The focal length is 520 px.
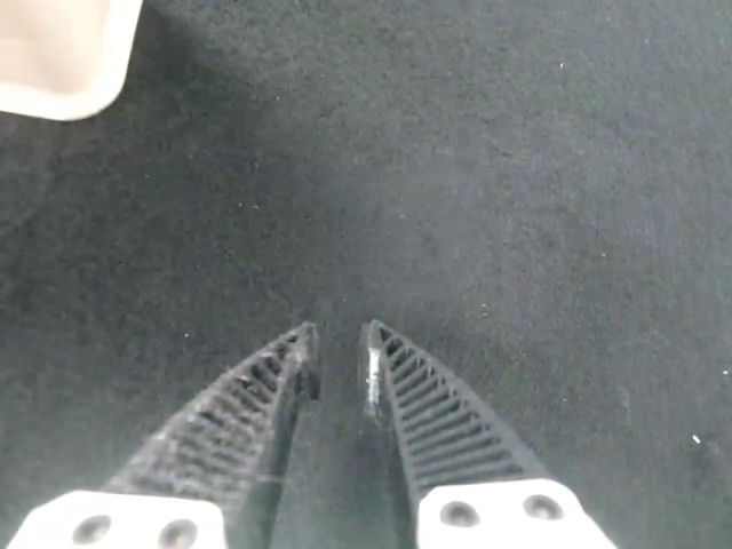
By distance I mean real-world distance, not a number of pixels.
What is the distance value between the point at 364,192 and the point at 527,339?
7.5 cm

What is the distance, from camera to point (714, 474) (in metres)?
0.180

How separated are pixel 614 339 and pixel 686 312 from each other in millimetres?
34

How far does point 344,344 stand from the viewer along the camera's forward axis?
0.537 feet

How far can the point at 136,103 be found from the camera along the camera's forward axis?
0.554ft

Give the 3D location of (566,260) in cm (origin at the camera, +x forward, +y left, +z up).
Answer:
(18.9, -7.5, 0.2)

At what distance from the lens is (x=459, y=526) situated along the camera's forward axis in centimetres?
7.7

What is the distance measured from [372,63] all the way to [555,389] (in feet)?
0.434

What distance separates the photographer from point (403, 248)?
17.6 cm

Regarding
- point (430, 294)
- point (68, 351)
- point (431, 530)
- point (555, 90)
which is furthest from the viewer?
point (555, 90)

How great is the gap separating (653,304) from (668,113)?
0.084m

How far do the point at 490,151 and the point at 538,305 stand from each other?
59mm

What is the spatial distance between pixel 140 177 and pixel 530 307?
0.445 feet

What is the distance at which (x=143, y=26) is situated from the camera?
17.6cm

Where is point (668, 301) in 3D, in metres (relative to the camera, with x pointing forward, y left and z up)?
(0.193, -0.114, -0.013)

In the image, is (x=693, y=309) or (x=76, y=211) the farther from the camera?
(x=693, y=309)

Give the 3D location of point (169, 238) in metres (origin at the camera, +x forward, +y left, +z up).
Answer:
(0.160, 0.058, 0.009)

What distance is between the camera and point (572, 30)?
0.217 metres

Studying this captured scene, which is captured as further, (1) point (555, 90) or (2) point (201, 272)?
(1) point (555, 90)

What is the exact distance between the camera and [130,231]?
0.158 metres

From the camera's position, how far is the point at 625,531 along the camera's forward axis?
0.550 ft

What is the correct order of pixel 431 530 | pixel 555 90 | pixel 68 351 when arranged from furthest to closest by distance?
pixel 555 90
pixel 68 351
pixel 431 530

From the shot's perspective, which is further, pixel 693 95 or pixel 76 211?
pixel 693 95
